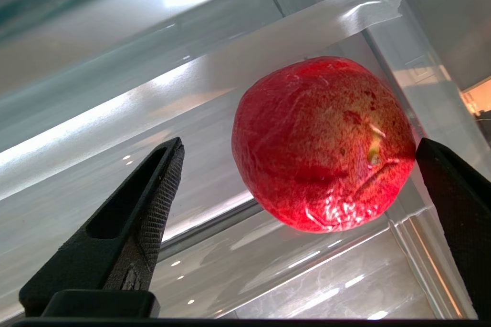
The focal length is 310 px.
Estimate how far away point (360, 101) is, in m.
0.10
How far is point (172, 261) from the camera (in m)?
0.25
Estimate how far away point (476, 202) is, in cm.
8.3
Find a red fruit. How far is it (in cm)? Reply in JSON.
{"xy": [325, 145], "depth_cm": 10.1}
